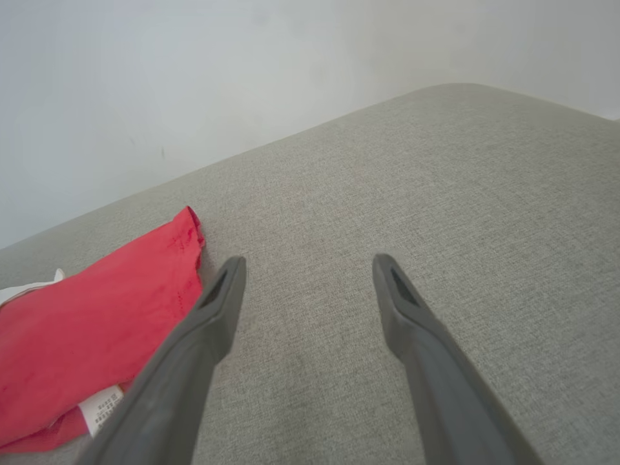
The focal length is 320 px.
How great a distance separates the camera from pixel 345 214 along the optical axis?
23.2 cm

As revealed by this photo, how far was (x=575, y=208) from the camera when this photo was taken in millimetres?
179

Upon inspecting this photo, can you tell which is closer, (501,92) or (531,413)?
(531,413)

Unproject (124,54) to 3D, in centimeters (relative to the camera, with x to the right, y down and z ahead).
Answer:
(-27.3, -26.3, 49.2)

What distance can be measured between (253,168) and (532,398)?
30.8 cm

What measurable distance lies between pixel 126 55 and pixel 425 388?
59.7cm

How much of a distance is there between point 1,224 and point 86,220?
365mm

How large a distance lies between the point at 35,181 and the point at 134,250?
0.473 metres

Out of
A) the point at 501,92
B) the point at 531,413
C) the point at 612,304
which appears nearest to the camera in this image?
the point at 531,413

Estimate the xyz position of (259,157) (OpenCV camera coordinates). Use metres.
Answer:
(-0.057, -0.085, 0.375)

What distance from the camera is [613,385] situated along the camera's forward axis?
0.354ft

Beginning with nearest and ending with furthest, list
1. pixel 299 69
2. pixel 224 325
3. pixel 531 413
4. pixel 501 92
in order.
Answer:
pixel 224 325 < pixel 531 413 < pixel 501 92 < pixel 299 69

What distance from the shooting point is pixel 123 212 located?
1.171 ft

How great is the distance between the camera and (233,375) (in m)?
0.159

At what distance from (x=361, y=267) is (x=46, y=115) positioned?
22.92 inches

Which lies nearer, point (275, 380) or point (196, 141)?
point (275, 380)

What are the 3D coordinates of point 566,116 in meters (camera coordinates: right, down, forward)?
(0.222, -0.101, 0.267)

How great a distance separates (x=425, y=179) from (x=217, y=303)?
0.656 feet

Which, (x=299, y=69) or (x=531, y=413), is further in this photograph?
(x=299, y=69)

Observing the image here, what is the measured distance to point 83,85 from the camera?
50.1cm

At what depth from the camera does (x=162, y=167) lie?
581 millimetres

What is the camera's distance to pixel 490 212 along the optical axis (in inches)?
7.69

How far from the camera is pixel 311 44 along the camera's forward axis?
526mm
